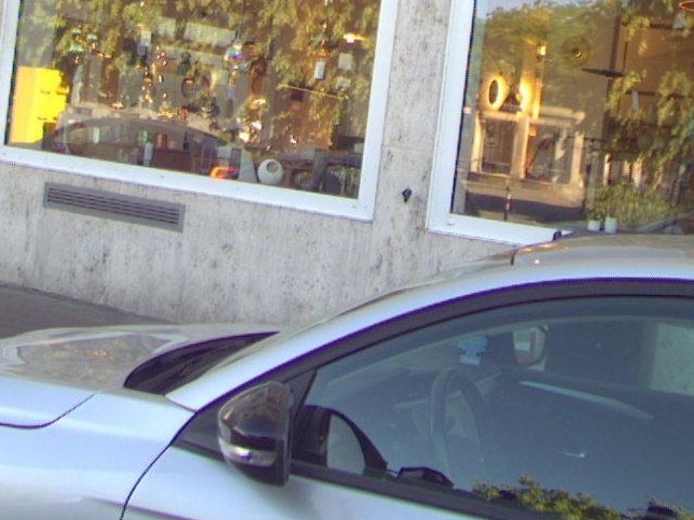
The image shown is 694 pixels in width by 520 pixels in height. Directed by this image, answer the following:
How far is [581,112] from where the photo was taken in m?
11.5

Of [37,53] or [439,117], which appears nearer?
[439,117]

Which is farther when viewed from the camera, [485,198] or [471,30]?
[485,198]

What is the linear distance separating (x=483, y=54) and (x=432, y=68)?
1.10ft

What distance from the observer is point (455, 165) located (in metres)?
6.49

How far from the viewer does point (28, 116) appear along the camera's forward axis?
823 cm

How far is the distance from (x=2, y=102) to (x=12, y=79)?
0.64 ft

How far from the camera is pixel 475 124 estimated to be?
6697 millimetres

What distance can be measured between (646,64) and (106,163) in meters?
13.8

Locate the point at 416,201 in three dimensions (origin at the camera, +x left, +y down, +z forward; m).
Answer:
(-0.41, -0.35, 6.53)

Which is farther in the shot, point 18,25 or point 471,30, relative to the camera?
point 18,25

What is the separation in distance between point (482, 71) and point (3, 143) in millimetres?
3741

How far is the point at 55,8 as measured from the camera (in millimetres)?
8269

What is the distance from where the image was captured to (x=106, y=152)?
8.82 m

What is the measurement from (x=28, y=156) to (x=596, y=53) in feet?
20.7

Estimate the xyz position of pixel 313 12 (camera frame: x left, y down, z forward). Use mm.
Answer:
(401, -2798, 12301)

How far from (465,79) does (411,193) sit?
2.43 ft

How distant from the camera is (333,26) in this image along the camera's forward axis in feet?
41.9

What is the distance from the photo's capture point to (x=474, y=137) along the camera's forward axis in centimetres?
673

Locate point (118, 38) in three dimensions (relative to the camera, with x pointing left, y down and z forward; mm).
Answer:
(4316, -4004, 19412)

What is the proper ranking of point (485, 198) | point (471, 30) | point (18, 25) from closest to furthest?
point (471, 30) → point (485, 198) → point (18, 25)

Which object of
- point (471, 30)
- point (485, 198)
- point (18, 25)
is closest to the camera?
point (471, 30)

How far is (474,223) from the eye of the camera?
6441 millimetres
